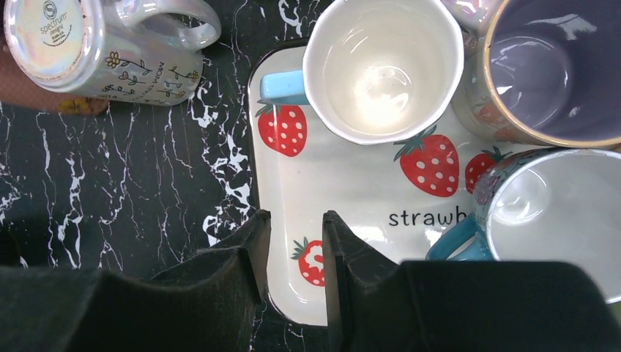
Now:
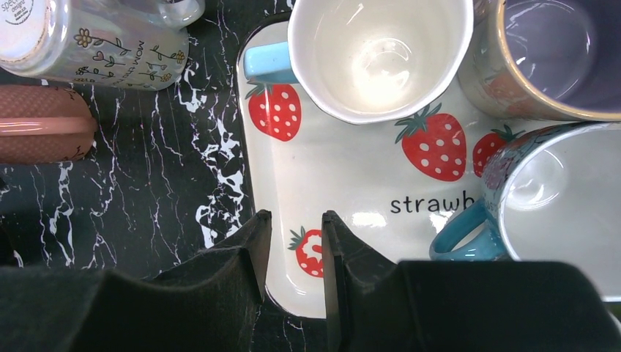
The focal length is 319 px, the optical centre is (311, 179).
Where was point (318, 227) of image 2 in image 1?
[320, 238]
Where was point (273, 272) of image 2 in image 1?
[276, 280]
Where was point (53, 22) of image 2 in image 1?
[89, 46]
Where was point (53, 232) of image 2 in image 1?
[61, 239]
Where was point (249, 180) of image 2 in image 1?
[256, 192]
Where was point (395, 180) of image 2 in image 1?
[394, 195]
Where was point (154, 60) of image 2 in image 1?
[171, 79]
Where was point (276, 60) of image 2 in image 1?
[290, 85]
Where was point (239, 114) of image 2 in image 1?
[248, 131]
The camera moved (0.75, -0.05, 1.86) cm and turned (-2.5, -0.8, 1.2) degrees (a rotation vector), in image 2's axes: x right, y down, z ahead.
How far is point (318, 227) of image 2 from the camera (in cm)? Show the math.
In image 1: (320, 238)
Lens distortion: small
Corrected for the turn = (320, 238) rotated by (2.5, 0.8, -1.2) degrees = (325, 223)
Disparity in x = 325 - 318 = 7 px, too small to triangulate
Depth by eye ≈ 28.6 cm
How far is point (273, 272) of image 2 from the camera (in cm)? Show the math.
In image 1: (276, 280)
Lens distortion: small
Corrected for the turn = (276, 280) rotated by (2.5, 0.8, -1.2) degrees = (283, 265)
Disparity in x = 283 - 273 = 10 px
Pixels from centre = 283 - 311 = -28 px
Depth = (focal length × move right - pixels from centre × move ahead) / disparity = (319 × 0.75 - (-28) × 1.86) / 10 = (239.25 - (-52.08)) / 10 = 291.33 / 10 = 29.1 cm
